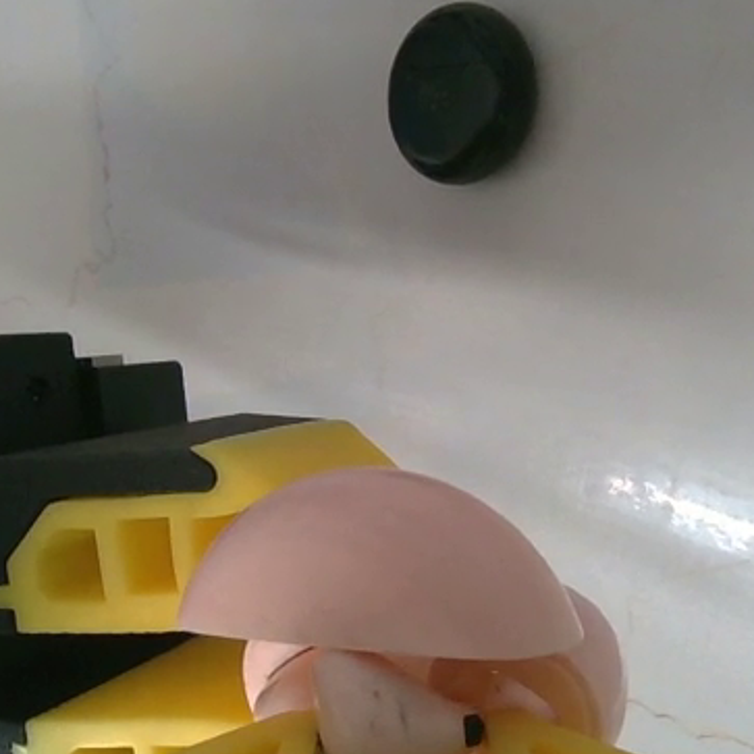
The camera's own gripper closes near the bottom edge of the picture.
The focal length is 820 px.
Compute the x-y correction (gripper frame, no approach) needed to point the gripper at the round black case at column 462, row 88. Right 1.6 centimeters, up 6.2 centimeters.
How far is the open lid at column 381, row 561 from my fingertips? 2.7 centimeters.
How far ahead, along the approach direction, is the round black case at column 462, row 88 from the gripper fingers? 18.2 centimeters.
